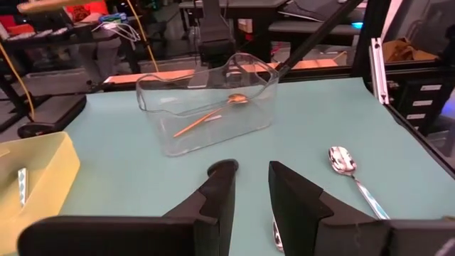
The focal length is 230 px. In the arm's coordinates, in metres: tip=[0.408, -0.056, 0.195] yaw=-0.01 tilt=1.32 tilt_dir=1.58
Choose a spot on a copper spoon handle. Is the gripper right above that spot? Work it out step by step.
Copper spoon handle: at (212, 113)
Spot straight below the gripper: below the picture
Gap right in the picture ~ -0.051 m
Gap up in the picture ~ 0.266 m
Picture right, in the arm's axes = (cos(yaw), sin(yaw)) = (cos(-0.01), sin(-0.01)) = (1.000, -0.010)
Picture up, in the arm's axes = (-sin(yaw), cos(yaw)) = (0.010, 1.000)
Move = gap right * picture right + gap up * picture up = -0.051 * (1.000, -0.010) + 0.266 * (0.010, 1.000) = (-0.048, 0.267) m
Target = tip + move = (0.408, -0.056) + (-0.048, 0.267) = (0.360, 0.211) m
Length of the move = sqrt((-0.048)**2 + 0.267**2) = 0.271 m
Lined up (within 0.02 m)? 0.271 >= 0.02, so no
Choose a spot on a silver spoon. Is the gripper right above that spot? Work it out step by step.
Silver spoon: at (343, 164)
Spot straight below the gripper: below the picture
Gap right in the picture ~ 0.152 m
Gap up in the picture ~ 0.186 m
Picture right, in the arm's axes = (cos(yaw), sin(yaw)) = (cos(-0.01), sin(-0.01)) = (1.000, -0.010)
Picture up, in the arm's axes = (-sin(yaw), cos(yaw)) = (0.010, 1.000)
Move = gap right * picture right + gap up * picture up = 0.152 * (1.000, -0.010) + 0.186 * (0.010, 1.000) = (0.154, 0.184) m
Target = tip + move = (0.408, -0.056) + (0.154, 0.184) = (0.562, 0.128) m
Length of the move = sqrt(0.154**2 + 0.184**2) = 0.240 m
Lined up (within 0.02 m)? 0.240 >= 0.02, so no
